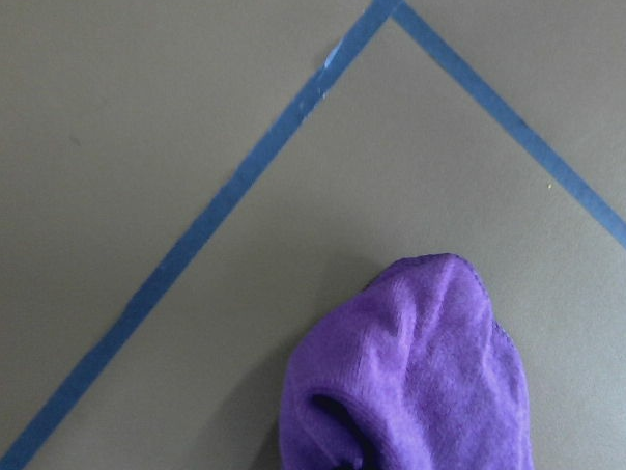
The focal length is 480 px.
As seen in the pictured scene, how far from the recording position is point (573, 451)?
0.26m

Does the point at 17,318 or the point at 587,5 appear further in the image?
the point at 587,5

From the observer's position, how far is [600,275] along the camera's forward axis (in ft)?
0.83

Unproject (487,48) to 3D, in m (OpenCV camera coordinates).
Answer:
(0.085, -0.091, 0.233)

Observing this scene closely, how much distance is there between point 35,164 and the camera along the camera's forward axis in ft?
0.64

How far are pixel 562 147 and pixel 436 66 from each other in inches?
3.10

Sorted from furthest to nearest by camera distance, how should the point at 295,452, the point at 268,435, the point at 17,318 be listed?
the point at 268,435, the point at 17,318, the point at 295,452

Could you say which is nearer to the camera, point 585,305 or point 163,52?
point 163,52

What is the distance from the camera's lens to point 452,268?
210 millimetres

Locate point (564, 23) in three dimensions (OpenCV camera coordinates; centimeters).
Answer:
(12.7, -10.7, 24.0)

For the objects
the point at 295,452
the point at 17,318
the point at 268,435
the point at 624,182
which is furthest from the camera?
the point at 624,182

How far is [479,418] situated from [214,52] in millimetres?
196

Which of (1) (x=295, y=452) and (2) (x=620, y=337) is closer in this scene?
(1) (x=295, y=452)

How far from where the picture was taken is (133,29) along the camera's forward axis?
200 mm

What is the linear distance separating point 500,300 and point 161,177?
6.86 inches

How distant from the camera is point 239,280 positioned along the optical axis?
216 mm

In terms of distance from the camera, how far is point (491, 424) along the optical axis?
209mm

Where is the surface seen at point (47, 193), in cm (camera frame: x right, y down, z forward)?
(-11.0, -1.7, 19.8)

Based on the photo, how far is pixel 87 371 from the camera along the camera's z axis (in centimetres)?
20.5

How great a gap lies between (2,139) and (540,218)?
0.816 feet

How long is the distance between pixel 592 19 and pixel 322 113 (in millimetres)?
151

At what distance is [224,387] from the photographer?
0.22 meters

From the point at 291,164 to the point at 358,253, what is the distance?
52mm
